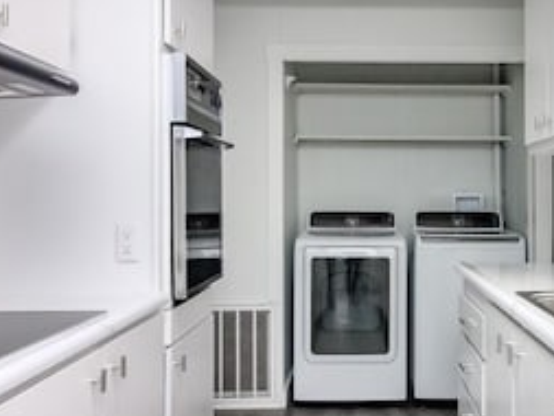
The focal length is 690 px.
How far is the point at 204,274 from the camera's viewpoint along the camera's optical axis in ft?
7.91

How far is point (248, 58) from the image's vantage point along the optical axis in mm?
3986

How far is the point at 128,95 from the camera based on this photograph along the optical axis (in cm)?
213

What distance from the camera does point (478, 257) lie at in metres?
3.72

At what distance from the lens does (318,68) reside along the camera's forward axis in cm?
455

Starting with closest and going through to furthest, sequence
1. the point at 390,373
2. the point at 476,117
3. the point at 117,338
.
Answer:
the point at 117,338
the point at 390,373
the point at 476,117

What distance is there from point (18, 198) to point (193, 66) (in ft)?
2.09

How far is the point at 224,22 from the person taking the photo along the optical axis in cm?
400

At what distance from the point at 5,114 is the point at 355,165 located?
2823mm

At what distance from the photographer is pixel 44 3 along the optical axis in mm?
1995

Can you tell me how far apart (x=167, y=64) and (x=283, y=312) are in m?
2.08

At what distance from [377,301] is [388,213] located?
27.0 inches

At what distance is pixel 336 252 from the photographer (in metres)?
3.88

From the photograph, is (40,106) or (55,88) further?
(40,106)

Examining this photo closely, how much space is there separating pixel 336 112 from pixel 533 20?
2168 mm

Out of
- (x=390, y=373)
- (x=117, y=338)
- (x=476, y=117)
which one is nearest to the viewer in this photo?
(x=117, y=338)

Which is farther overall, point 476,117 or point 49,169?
point 476,117

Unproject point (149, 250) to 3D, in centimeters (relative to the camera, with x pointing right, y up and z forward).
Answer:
(-35, -12, 211)

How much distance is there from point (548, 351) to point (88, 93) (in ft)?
4.91

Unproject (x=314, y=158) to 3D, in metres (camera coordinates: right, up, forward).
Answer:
(0.27, 0.33, 4.70)

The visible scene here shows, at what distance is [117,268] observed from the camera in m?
2.12

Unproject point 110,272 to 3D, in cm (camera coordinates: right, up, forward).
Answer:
(-47, -19, 212)
